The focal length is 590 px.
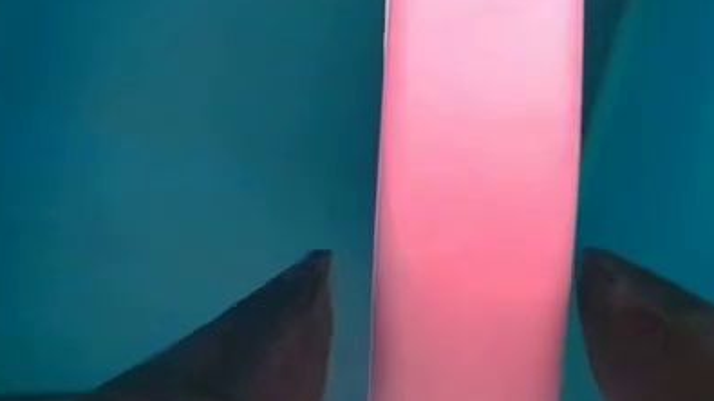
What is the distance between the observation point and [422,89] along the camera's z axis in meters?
0.091

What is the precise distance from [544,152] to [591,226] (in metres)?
0.060

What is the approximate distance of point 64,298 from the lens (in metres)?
0.178

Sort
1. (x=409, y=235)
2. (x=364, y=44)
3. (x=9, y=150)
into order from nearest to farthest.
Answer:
(x=409, y=235), (x=364, y=44), (x=9, y=150)

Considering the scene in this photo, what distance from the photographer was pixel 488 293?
91 millimetres

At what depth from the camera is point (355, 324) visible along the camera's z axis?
6.64 inches

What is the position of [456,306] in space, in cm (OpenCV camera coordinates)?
(1.6, 1.6, 9.1)

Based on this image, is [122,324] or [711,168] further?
[122,324]

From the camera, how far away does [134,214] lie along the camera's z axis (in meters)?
0.169

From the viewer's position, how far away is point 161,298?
0.571ft

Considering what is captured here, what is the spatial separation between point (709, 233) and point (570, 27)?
4.2 centimetres

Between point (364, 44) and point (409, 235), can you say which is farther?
point (364, 44)

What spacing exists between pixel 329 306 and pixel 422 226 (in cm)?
2.0

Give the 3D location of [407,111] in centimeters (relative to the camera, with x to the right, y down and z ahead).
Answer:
(0.8, -1.4, 9.2)

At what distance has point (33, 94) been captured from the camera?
16.5 cm

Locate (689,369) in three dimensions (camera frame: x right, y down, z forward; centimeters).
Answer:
(4.1, 2.1, 6.9)

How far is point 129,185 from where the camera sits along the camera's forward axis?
0.167m

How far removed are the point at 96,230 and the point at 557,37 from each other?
5.39 inches

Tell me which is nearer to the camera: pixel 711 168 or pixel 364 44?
pixel 711 168

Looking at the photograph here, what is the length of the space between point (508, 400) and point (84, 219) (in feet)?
0.428

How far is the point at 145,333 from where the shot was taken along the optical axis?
0.177 m

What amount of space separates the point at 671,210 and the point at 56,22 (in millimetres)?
156

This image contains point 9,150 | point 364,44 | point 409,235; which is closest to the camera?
point 409,235
